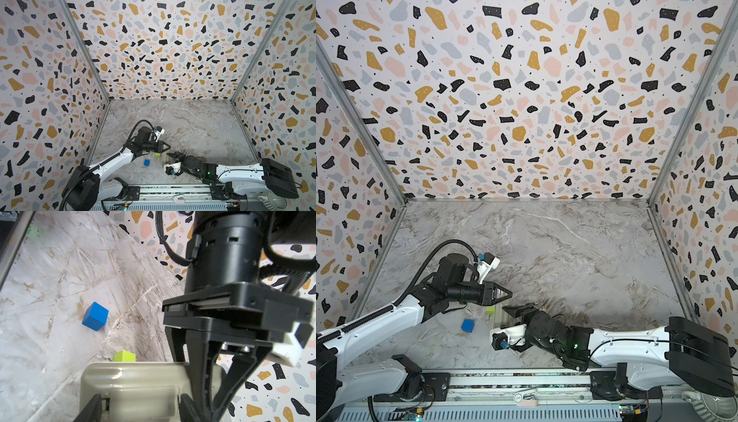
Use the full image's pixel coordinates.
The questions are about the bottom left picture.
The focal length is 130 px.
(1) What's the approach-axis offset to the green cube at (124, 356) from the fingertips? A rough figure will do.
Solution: 120 millimeters.
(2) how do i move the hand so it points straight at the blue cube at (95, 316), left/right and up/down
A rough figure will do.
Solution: Left: 72 millimeters, then up: 2 millimeters.
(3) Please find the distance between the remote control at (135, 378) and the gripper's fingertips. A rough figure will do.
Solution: 15 millimeters.
